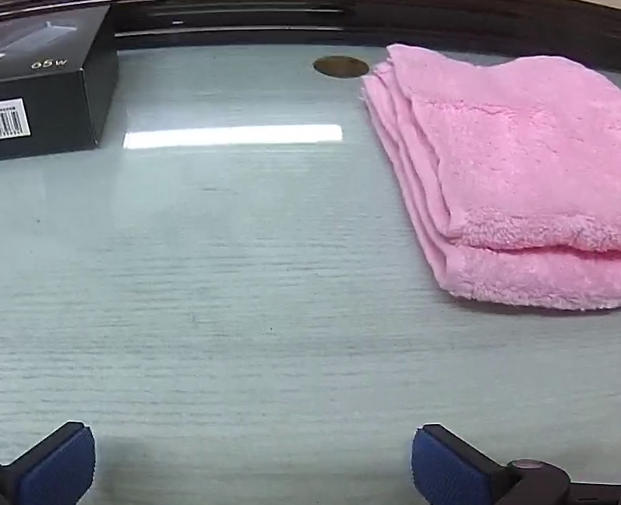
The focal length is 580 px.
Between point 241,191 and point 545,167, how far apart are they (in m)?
0.14

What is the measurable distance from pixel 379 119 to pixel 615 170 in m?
0.12

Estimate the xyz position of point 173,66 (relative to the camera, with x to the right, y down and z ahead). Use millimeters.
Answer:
(-88, -124, 366)

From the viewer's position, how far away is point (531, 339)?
0.21 meters

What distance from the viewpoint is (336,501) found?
158mm

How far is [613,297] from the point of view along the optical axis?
0.692 ft

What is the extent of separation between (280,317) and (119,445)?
74 millimetres

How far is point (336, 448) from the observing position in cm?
17.1

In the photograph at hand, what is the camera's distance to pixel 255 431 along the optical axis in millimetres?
174

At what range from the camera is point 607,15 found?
38.6cm

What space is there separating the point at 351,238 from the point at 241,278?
0.167 feet

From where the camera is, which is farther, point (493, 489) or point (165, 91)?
point (165, 91)

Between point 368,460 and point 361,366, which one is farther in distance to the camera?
point 361,366

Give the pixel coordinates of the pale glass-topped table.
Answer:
[21, 342]

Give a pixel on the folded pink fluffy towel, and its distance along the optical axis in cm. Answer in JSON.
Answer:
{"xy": [551, 178], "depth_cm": 24.0}

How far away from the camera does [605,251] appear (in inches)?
8.31

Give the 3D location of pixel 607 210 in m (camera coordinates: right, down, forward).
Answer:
(0.122, -0.019, 0.216)

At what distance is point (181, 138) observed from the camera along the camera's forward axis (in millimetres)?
297

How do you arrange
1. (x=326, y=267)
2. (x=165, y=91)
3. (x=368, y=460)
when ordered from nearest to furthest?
(x=368, y=460) < (x=326, y=267) < (x=165, y=91)
